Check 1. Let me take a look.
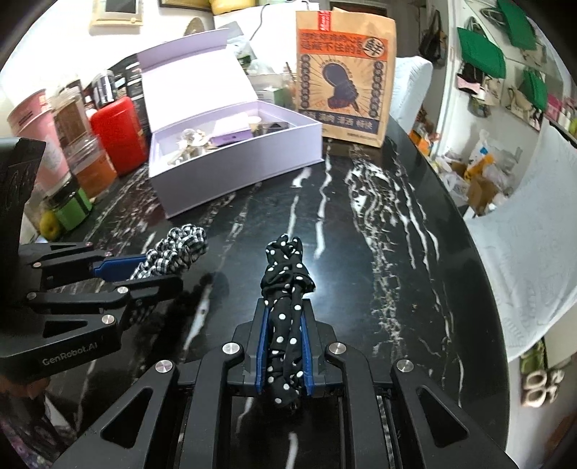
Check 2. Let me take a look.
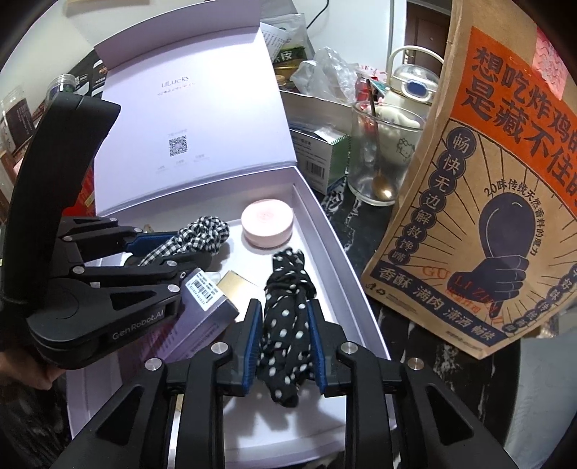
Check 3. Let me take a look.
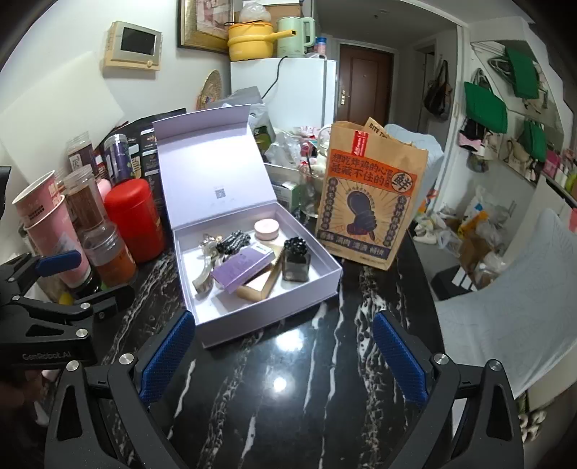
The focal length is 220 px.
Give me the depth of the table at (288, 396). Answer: 22.7 cm
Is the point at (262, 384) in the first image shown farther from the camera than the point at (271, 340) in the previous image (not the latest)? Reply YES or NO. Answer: NO
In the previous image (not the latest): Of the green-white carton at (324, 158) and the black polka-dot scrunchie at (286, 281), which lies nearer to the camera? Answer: the black polka-dot scrunchie
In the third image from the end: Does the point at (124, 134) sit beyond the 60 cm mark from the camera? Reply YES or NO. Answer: NO
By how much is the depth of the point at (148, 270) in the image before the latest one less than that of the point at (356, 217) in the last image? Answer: 24.6 cm
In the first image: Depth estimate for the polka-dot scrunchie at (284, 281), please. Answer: 11.3 cm
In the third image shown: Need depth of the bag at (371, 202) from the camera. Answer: 33.0 cm
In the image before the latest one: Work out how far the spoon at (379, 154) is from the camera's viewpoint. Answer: 20.7 cm
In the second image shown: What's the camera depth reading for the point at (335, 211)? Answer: 24.7 cm
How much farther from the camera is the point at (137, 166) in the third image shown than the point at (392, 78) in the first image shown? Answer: 17.4 cm
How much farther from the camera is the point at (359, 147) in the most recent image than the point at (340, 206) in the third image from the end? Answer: 5.6 cm
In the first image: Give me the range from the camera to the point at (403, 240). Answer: 19.4 cm
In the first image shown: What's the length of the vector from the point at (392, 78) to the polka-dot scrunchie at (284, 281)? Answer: 33.6 cm
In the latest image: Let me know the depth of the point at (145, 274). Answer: 37.1 cm
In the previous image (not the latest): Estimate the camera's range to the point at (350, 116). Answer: 20.3 cm
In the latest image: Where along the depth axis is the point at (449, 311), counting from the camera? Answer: 58.5 cm
